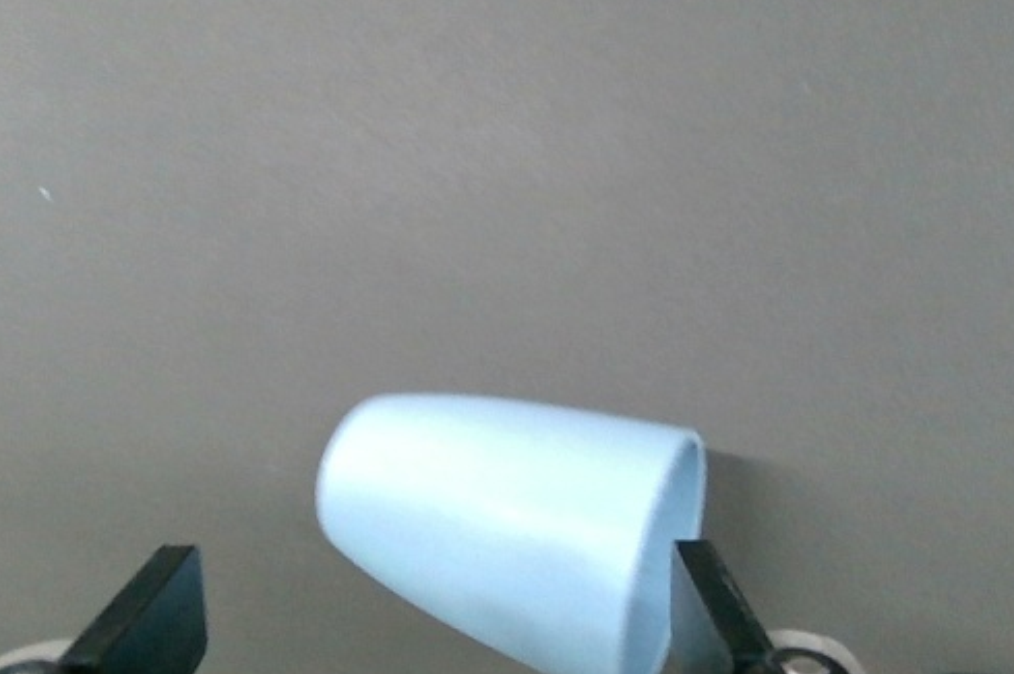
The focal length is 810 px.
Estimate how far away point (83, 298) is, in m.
0.365
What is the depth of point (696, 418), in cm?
26.4
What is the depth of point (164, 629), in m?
0.134
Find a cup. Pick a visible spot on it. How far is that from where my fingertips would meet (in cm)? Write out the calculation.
Where the fingertips would meet: at (440, 595), depth ≈ 16.4 cm
Cup: at (528, 522), depth ≈ 21.0 cm
Ahead = object depth - fingertip depth = 21.0 - 16.4 = 4.6 cm
Right of the fingertips ≈ 2.0 cm
Down from the fingertips ≈ -0.2 cm
Total distance = sqrt(ahead^2 + right^2 + down^2) = sqrt(4.6^2 + 2.0^2 + (-0.2)^2) = 5.0 cm
